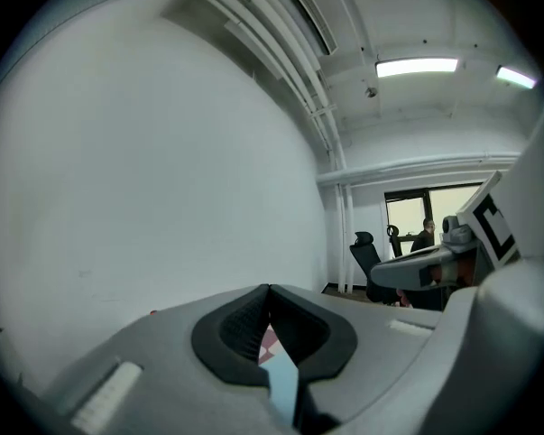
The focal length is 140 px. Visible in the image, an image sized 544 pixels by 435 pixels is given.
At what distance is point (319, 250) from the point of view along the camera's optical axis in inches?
81.31

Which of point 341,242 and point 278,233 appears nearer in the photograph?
point 278,233

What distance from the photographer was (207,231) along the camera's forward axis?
1.967ft

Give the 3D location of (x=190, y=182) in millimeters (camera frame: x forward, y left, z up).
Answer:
(549, 363, 158)

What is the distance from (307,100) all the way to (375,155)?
62.57 inches

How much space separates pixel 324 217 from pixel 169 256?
249.6cm

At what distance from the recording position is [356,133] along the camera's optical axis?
7.268 feet

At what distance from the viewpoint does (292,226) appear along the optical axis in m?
1.328

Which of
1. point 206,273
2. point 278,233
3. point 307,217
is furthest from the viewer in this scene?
point 307,217

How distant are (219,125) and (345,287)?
285.5 cm

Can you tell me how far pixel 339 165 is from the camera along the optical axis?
2.202 m

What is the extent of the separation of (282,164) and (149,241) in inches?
48.16

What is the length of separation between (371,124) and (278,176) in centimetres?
254.9

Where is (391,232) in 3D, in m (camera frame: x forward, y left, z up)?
(1.569, -1.687, -0.198)

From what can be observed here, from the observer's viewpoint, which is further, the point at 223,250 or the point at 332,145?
the point at 332,145

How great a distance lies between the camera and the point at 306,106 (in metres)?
1.500

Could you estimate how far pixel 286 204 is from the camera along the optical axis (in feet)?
4.148

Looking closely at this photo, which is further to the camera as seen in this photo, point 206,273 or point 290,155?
point 290,155

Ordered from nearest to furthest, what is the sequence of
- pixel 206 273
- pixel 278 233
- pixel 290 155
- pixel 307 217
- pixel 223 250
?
1. pixel 206 273
2. pixel 223 250
3. pixel 278 233
4. pixel 290 155
5. pixel 307 217

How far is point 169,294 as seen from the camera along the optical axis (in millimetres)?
412

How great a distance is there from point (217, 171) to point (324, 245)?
2.211 metres

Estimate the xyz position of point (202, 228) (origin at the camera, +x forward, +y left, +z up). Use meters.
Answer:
(0.580, 0.317, -0.051)

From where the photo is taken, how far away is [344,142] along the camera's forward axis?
2329 mm
